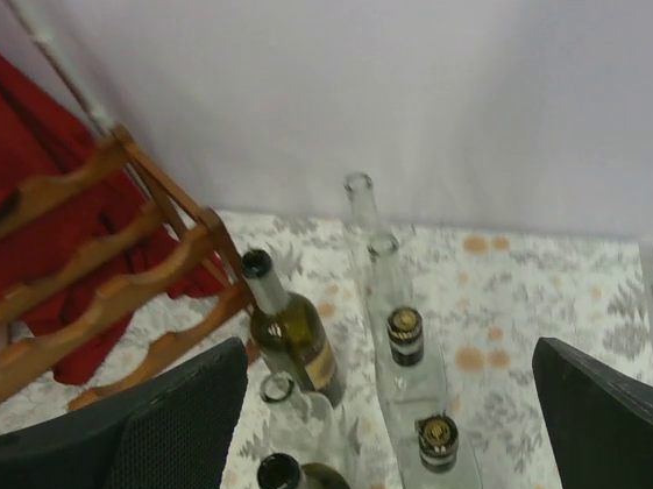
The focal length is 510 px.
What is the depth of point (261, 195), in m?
0.85
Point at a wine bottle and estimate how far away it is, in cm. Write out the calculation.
Location: (285, 320)
Endpoints: (258, 343), (319, 317)
Apparent size = √((319 − 258)² + (343 − 317)²) = 66 px
True size ≈ 6.7 cm
Depth = focal length × true size ÷ apparent size = 510 × 6.7 ÷ 66 = 51.8 cm
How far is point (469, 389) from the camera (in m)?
0.67
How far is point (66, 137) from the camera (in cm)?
70.7
